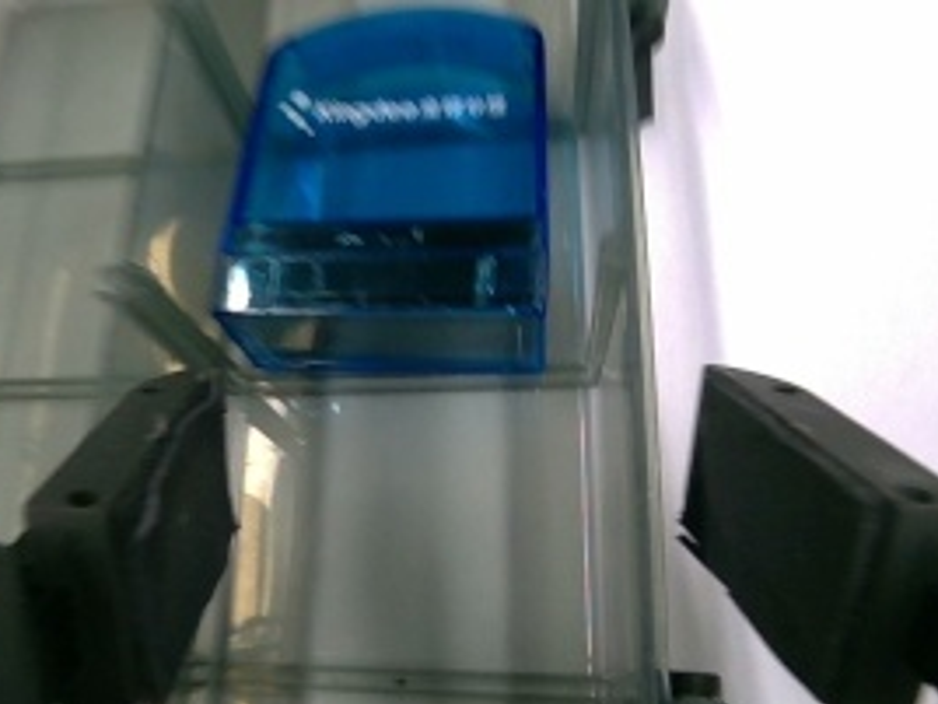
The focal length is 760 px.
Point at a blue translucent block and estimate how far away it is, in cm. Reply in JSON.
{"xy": [386, 232], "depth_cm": 11.5}
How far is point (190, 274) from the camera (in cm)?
14.5
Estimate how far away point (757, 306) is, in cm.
12.6
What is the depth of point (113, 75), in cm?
16.4
